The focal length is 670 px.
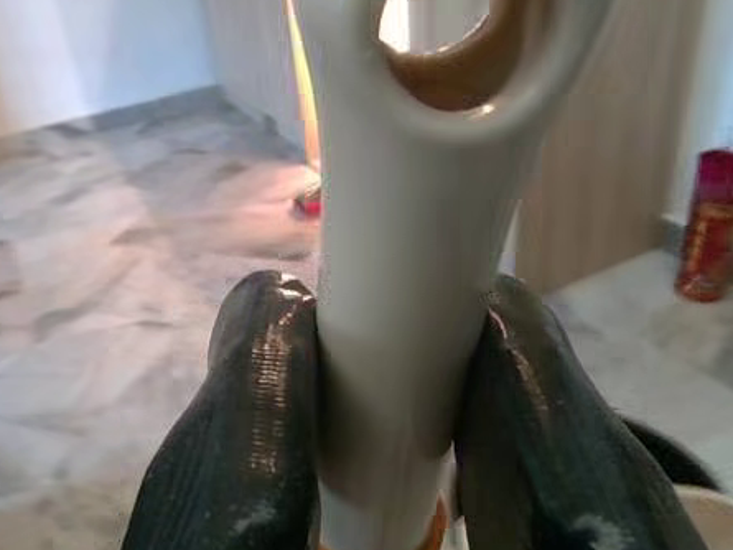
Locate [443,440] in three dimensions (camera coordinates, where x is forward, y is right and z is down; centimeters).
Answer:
(9.1, 1.0, 2.2)

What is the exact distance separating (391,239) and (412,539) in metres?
0.059

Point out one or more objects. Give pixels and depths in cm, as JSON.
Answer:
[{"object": "broom", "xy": [438, 196], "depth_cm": 6.4}]

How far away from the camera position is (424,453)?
0.089 m

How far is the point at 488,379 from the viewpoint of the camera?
0.078 meters

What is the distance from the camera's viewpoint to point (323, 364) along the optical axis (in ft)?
0.264

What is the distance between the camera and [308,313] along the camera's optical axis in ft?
0.262

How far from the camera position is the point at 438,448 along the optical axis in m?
0.091

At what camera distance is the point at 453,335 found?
76 mm

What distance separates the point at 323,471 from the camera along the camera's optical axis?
90mm

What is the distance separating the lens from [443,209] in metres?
0.065

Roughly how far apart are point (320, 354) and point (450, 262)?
21mm

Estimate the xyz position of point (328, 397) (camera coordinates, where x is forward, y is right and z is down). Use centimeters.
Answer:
(8.2, -0.5, 1.5)

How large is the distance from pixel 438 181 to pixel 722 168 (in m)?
1.372

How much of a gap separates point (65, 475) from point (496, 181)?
3.934 feet
